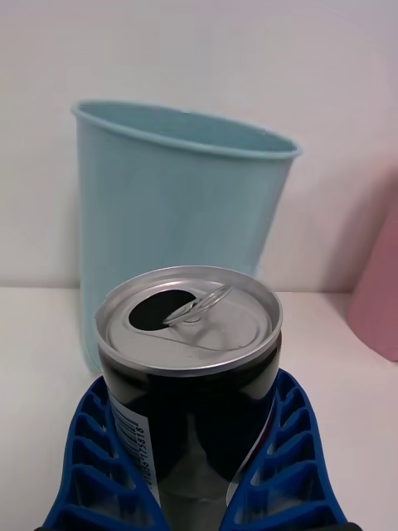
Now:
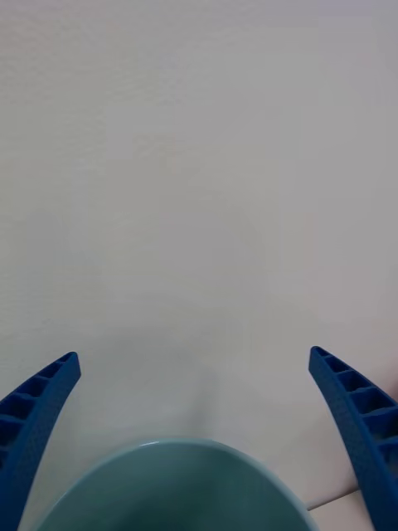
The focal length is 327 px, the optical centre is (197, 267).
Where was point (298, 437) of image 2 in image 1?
[288, 196]
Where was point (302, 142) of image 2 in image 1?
out of view
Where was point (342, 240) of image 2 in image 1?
out of view
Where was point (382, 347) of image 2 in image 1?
[370, 122]
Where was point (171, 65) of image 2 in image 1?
out of view
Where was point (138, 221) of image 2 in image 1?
out of view
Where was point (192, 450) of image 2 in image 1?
[209, 122]
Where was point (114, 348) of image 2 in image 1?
[166, 24]
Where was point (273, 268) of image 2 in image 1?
out of view
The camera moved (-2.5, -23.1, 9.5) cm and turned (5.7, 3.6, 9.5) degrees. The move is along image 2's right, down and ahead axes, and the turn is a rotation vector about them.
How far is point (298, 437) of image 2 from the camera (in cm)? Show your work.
In image 1: (288, 196)
Lens distortion: small
Without the rotation = (288, 196) rotated by (-5.7, -3.6, -9.5) degrees = (255, 218)
Shift in y = 218 - 437 = -219 px
Pixels from centre = 218 - 267 = -49 px
Depth = (focal length * move down - pixels from centre * move ahead) / shift = (327 * (-23.1) - (-49) * 9.5) / (-219) = (-7553.7 - (-465.5)) / (-219) = -7088.2 / (-219) = 32.4 cm
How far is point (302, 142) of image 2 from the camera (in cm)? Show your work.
In image 1: out of view, so can't triangulate
Estimated depth ~ 20.1 cm
